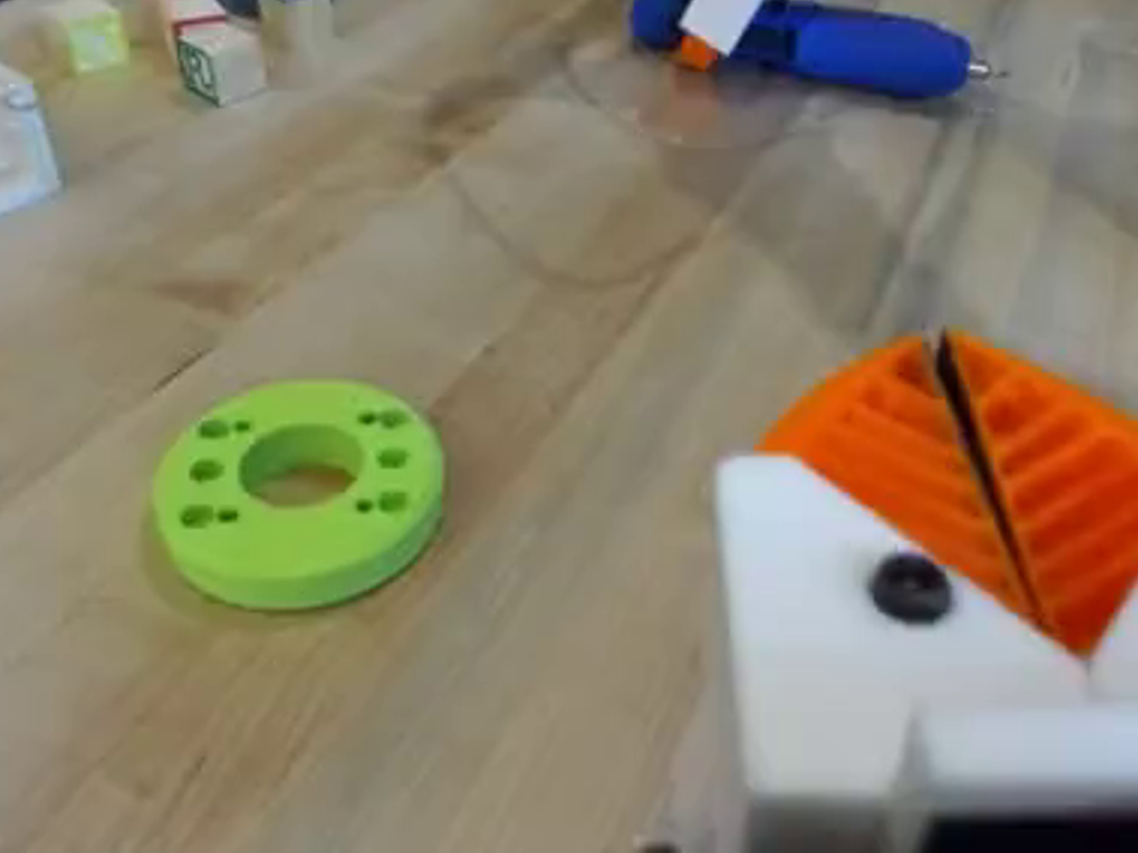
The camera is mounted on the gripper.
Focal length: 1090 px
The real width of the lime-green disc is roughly 8.8 centimetres.
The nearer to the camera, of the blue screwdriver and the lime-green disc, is the lime-green disc.
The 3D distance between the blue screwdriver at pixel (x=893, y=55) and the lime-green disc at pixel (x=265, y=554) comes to 45.6 centimetres.
